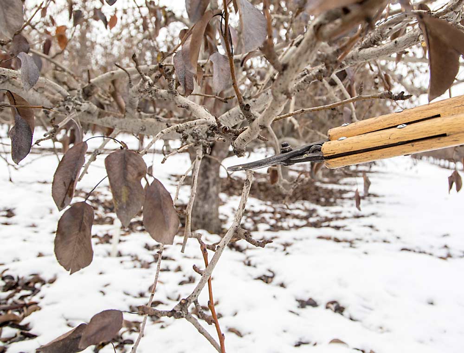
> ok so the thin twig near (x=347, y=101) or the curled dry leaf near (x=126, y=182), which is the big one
thin twig
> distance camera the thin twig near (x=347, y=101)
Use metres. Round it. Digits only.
0.49
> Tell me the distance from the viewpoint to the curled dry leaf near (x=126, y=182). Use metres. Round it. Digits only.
0.38
